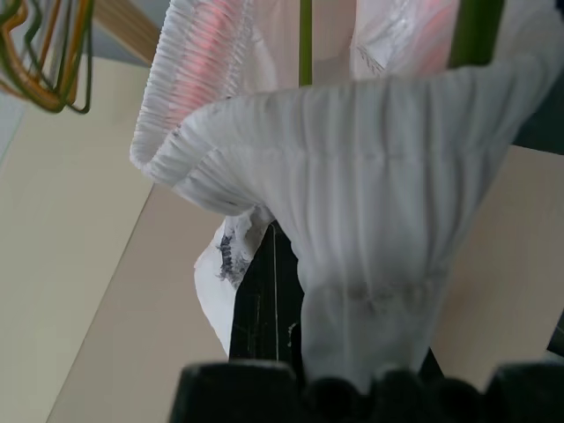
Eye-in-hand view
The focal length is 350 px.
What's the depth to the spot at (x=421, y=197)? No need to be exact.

9 cm

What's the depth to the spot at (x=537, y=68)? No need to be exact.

9 cm

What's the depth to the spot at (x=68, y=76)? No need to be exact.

28 cm

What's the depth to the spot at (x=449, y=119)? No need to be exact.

9 cm

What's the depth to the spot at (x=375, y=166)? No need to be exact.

9 cm

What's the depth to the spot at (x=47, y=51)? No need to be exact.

27 cm

